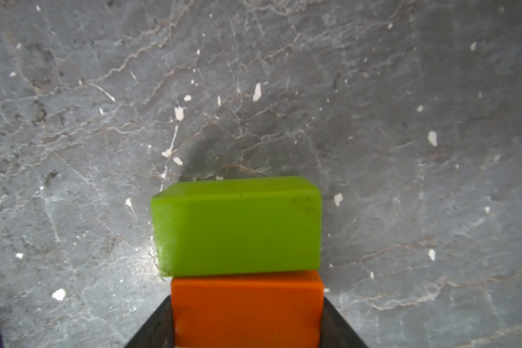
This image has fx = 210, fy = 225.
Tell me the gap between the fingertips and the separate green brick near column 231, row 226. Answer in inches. 1.7
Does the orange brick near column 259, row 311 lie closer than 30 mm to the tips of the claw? Yep
